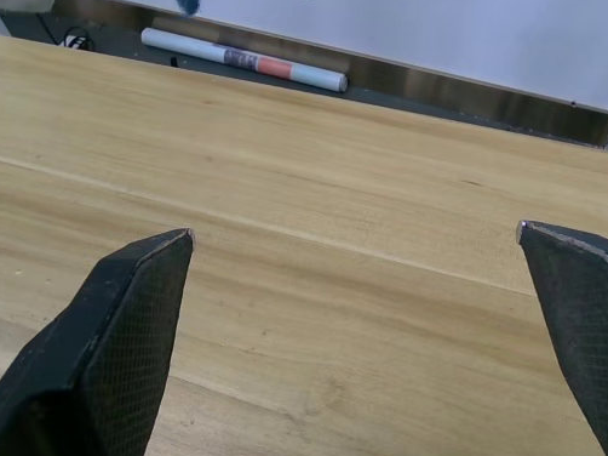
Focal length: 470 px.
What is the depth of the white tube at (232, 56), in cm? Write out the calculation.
Real size ~ 57.5 cm
Opposite edges: (142, 35), (346, 84)
Size in the image = sqrt((346 - 142)**2 + (84 - 35)**2) = 210 px
Distance = focal length * real size / size in the image = 470 * 57.5 / 210 = 128.7 cm
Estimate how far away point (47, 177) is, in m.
0.274
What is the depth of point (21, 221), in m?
0.256
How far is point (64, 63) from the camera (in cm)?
34.1
